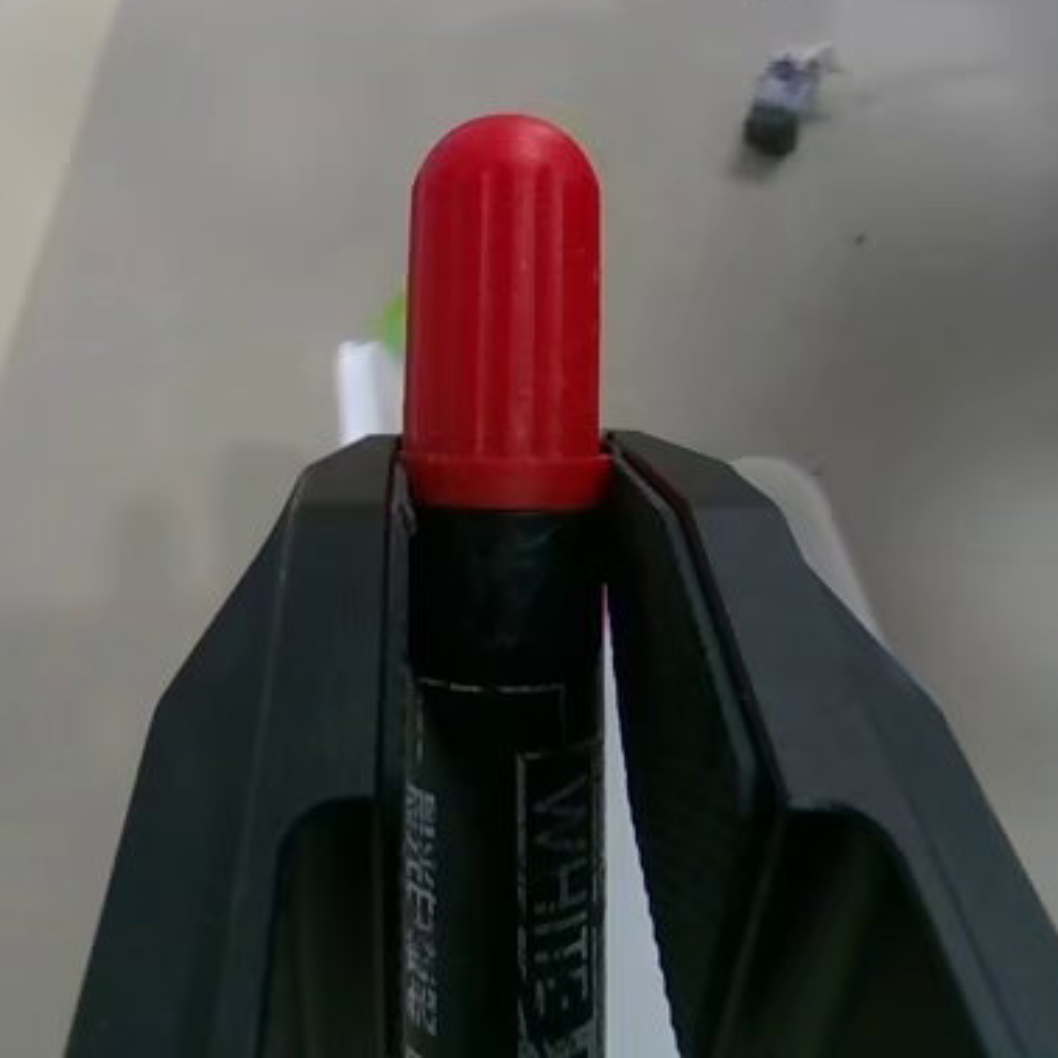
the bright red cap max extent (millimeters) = 34
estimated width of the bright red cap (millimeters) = 17
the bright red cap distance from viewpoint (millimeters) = 92
